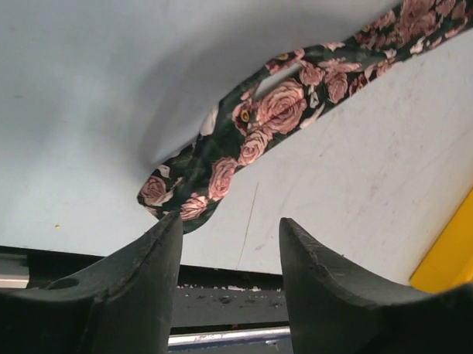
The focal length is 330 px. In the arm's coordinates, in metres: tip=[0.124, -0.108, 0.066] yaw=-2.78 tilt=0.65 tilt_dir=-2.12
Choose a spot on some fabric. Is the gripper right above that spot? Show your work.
Fabric: at (241, 131)
Where the gripper would land: (206, 204)
Gap right in the image ~ 0.027 m
Gap up in the image ~ 0.031 m
Image right, in the arm's axes = (cos(yaw), sin(yaw)) = (cos(-2.78), sin(-2.78)) = (-0.935, -0.354)
Image up, in the arm's axes = (-sin(yaw), cos(yaw)) = (0.354, -0.935)
Move = gap right * image right + gap up * image up = 0.027 * (-0.935, -0.354) + 0.031 * (0.354, -0.935) = (-0.014, -0.039) m
Target = tip + move = (0.124, -0.108) + (-0.014, -0.039) = (0.110, -0.147) m
Length of the move = sqrt((-0.014)**2 + (-0.039)**2) = 0.041 m
Lined up (within 0.02 m)? 0.041 >= 0.02, so no
